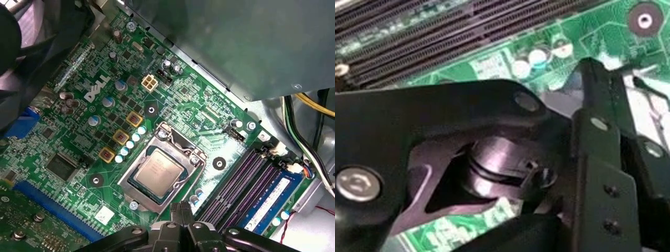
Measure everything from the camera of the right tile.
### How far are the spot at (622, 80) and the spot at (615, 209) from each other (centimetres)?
7.6 centimetres

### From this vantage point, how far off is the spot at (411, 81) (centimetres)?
18.8 centimetres

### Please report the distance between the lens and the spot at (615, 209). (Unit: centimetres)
8.7 centimetres

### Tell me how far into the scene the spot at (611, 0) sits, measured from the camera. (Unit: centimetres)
16.0 centimetres

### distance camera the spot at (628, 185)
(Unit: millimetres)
96 millimetres

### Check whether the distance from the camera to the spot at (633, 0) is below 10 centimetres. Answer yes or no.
no

